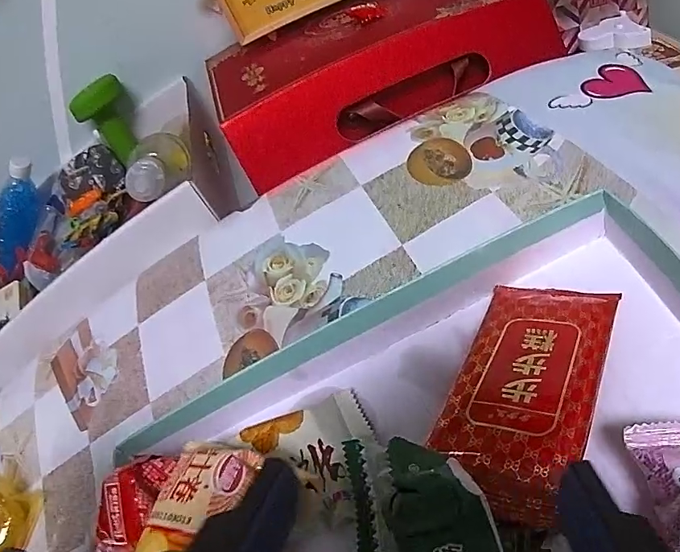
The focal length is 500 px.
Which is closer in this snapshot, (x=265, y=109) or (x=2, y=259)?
(x=265, y=109)

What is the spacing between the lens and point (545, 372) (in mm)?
170

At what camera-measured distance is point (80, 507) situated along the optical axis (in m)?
0.268

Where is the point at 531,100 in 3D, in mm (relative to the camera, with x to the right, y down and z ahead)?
(133, -131, 324)

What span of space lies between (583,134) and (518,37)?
0.196 m

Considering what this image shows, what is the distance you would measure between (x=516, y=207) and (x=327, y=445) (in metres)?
0.166

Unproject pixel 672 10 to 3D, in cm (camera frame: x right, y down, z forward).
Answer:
(62.0, -56.0, 71.8)

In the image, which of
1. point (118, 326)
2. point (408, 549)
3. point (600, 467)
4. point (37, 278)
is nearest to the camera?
point (408, 549)

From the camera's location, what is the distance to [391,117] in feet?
1.418

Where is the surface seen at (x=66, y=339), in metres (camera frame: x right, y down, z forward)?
(-0.232, 0.045, 0.370)

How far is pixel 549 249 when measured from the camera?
0.225 m

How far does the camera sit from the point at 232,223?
1.189ft

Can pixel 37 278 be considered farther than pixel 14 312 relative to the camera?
Yes

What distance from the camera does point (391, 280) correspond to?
0.274m

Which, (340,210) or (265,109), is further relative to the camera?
(265,109)

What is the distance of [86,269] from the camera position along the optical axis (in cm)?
38.2

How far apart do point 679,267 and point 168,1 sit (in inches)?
24.23

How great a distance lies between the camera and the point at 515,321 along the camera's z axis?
0.655 feet

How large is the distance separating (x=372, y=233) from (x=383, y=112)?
7.02 inches

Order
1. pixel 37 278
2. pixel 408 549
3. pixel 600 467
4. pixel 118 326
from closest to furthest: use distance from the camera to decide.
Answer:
pixel 408 549, pixel 600 467, pixel 118 326, pixel 37 278

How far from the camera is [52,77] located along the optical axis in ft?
1.762

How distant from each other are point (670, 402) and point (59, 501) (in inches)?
14.39

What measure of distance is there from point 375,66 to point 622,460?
37.1cm
